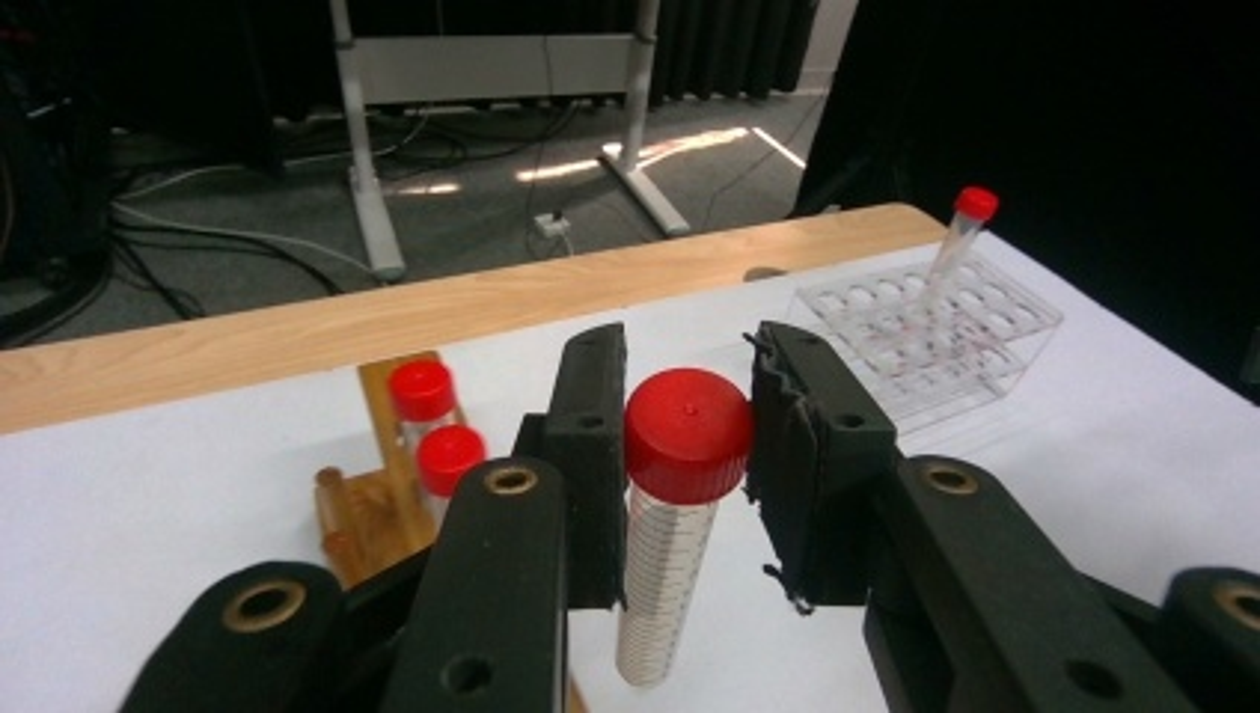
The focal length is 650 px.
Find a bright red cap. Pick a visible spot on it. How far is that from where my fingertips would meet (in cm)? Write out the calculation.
Where the fingertips would meet: pixel (684, 400), depth ≈ 11.4 cm
Bright red cap: pixel (423, 387), depth ≈ 20.6 cm
Forward = object depth − fingertip depth = 20.6 − 11.4 = 9.2 cm
Right of the fingertips ≈ -7.5 cm
Down from the fingertips ≈ 0.2 cm
Total distance = √(forward² + right² + down²) = √(9.2² + (-7.5)² + 0.2²) = 11.9 cm
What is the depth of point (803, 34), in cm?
248.1
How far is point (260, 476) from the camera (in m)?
0.33
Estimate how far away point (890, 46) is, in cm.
138.0
